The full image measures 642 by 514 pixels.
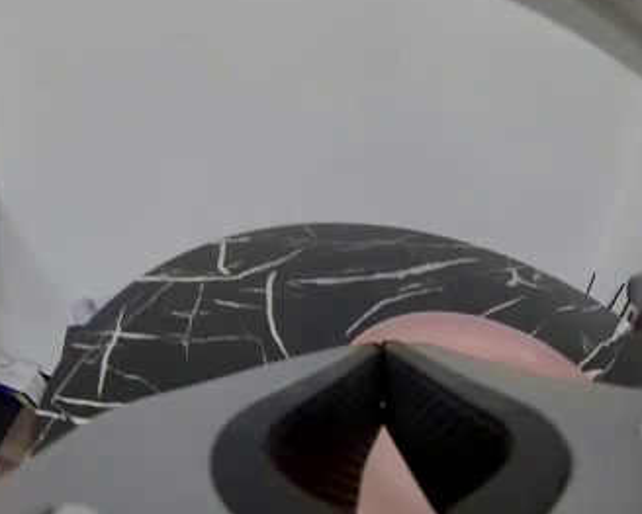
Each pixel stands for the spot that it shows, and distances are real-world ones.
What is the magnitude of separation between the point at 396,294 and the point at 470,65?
0.53m

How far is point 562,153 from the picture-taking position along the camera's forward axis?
2.019 feet

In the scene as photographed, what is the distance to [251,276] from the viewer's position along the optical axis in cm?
43.3

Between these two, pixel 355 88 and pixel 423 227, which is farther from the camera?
pixel 423 227

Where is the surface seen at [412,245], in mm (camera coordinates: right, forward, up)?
(187, 588, 21)

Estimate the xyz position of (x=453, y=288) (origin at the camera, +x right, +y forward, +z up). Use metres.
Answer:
(0.213, 0.453, -0.056)

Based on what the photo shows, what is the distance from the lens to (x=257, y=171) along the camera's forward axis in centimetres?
58.6

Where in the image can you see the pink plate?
(464, 335)

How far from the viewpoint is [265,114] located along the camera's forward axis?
0.53 meters

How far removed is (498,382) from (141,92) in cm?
68.4

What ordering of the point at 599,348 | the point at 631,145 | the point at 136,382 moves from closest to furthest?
the point at 136,382 < the point at 599,348 < the point at 631,145

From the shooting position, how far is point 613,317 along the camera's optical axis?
1.216ft

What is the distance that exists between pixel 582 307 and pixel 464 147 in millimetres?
423

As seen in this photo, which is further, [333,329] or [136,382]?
[333,329]

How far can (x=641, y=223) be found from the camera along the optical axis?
65.1 centimetres

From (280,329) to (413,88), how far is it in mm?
525

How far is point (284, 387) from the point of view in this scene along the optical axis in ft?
0.28

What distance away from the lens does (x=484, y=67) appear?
0.50 meters
